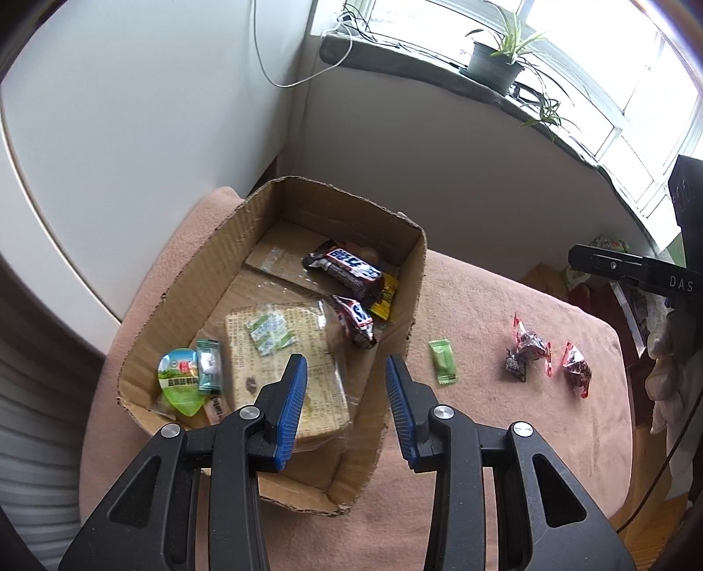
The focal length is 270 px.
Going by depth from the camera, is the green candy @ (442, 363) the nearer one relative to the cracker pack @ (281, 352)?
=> No.
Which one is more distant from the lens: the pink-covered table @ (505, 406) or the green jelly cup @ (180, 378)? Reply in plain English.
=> The pink-covered table is the more distant one.
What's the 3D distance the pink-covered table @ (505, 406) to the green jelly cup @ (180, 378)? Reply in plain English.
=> approx 31.0 cm
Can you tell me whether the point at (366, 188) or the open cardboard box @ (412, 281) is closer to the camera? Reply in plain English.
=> I'd say the open cardboard box @ (412, 281).
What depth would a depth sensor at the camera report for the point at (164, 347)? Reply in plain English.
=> The point at (164, 347) sits about 16.7 cm away.
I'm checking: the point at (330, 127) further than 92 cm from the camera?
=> No.
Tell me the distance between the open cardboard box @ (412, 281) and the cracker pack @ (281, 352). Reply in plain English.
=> Best guess: 12.8 cm.
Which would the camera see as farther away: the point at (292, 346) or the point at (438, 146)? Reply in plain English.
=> The farther one is the point at (438, 146).
